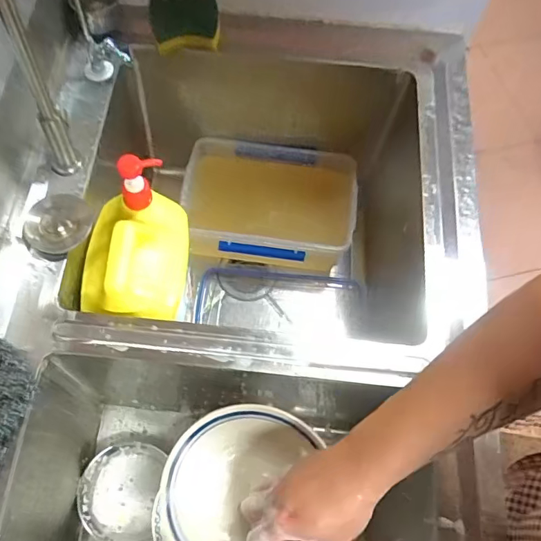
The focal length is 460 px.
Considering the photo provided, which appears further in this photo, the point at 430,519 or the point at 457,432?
the point at 430,519

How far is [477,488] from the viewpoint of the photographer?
473 mm

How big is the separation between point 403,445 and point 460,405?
0.054 meters

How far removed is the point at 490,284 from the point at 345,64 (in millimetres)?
986

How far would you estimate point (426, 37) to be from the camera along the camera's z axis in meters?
0.792

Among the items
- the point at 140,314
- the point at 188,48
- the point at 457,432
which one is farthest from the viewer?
the point at 188,48

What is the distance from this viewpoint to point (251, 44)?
760 mm

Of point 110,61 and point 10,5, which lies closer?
point 10,5

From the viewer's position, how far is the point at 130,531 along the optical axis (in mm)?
629

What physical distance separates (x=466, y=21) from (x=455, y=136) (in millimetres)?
271

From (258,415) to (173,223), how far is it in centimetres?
31.9

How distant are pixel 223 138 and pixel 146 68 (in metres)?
0.178

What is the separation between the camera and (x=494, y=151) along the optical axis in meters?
1.814

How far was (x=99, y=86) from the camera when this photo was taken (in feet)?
2.345

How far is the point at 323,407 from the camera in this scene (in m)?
0.735

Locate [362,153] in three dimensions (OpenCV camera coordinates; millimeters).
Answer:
(159, -199, 875)

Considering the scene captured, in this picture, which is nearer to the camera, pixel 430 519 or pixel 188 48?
pixel 430 519

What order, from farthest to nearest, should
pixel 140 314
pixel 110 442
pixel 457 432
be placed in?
pixel 110 442 > pixel 140 314 > pixel 457 432

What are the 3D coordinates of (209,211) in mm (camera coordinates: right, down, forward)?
(-116, -103, 872)

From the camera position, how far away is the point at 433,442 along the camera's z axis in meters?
0.359

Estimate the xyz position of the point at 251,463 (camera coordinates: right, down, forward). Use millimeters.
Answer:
(-20, 210, 469)

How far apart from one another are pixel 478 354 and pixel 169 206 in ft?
1.479

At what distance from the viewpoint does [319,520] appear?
0.360m
